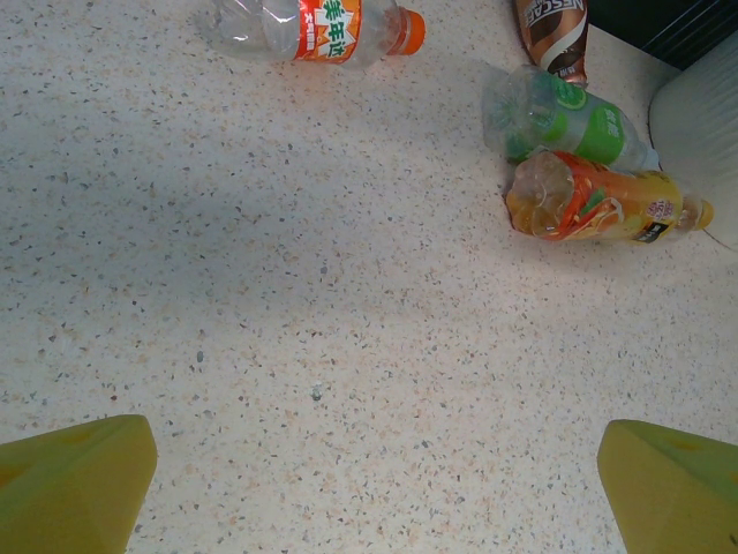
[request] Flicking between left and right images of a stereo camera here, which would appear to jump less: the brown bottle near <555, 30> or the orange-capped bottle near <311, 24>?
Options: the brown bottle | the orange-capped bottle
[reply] the brown bottle
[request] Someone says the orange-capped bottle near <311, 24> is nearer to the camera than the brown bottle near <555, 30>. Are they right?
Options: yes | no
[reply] yes
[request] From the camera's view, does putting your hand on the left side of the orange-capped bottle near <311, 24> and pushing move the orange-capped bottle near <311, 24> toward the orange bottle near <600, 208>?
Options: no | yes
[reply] yes
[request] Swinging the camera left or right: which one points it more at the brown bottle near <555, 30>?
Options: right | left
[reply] right
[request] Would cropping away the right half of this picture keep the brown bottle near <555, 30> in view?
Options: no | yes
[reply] no
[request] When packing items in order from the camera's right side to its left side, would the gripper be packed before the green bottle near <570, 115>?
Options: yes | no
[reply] no
